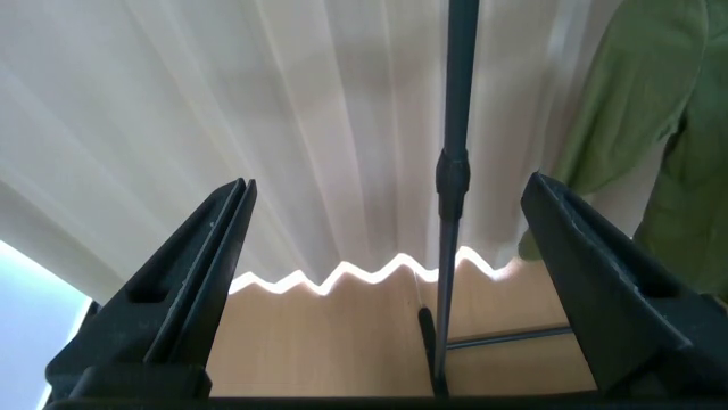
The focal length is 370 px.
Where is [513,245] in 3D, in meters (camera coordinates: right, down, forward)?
(0.439, 0.112, 1.046)

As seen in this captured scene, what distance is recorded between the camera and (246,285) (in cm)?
118.4

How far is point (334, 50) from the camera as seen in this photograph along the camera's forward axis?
0.623 meters

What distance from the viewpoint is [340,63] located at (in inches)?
25.23

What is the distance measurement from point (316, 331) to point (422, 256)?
0.375 meters

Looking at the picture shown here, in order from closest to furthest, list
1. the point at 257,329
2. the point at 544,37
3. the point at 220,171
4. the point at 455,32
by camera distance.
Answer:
the point at 455,32
the point at 544,37
the point at 220,171
the point at 257,329

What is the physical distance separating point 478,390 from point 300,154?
2.317ft

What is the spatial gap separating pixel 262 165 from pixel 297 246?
305mm

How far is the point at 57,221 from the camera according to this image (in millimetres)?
907

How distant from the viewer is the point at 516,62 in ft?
2.133

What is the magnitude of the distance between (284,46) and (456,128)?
1.408 feet

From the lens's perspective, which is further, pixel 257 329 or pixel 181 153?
pixel 257 329

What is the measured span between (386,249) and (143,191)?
0.630m

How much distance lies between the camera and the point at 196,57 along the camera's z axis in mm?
617

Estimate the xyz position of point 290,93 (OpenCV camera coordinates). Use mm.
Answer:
(-123, -204, 678)

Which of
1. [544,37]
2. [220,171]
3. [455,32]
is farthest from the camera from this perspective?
[220,171]

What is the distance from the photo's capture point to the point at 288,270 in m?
1.122

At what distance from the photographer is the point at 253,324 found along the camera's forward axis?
3.686ft

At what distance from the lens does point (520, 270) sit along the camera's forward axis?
1056 millimetres

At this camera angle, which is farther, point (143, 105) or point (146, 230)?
point (146, 230)

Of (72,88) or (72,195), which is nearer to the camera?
(72,88)

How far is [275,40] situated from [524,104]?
18.72 inches

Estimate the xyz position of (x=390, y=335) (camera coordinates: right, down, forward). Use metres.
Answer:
(0.089, 0.357, 1.023)
